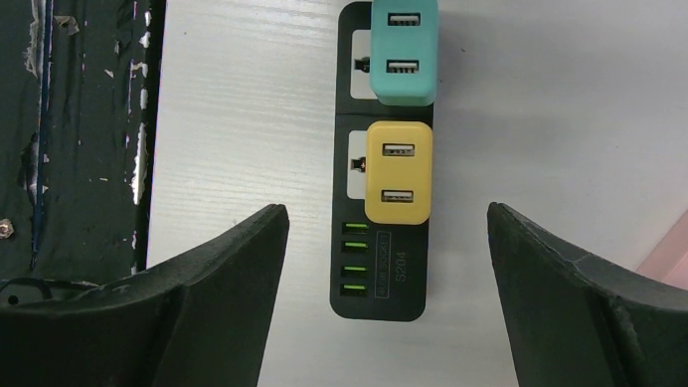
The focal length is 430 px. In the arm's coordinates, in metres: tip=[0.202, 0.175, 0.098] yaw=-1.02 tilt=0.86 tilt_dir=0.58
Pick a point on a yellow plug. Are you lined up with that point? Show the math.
Yellow plug: pixel (399, 141)
Going straight down, the gripper lands at: (387, 204)
Error right in the image: about 0.004 m
Error up in the image: about 0.024 m
Image right, in the arm's axes = (cos(yaw), sin(yaw)) = (cos(-1.02), sin(-1.02)) = (0.523, -0.852)
Image up, in the arm's axes = (-sin(yaw), cos(yaw)) = (0.852, 0.523)
Move = error right * image right + error up * image up = 0.004 * (0.523, -0.852) + 0.024 * (0.852, 0.523) = (0.023, 0.009) m
Goal = tip + move = (0.202, 0.175) + (0.023, 0.009) = (0.225, 0.184) m
Length of the move = sqrt(0.023^2 + 0.009^2) = 0.025 m
Lined up (within 0.02 m)? 0.025 >= 0.02, so no
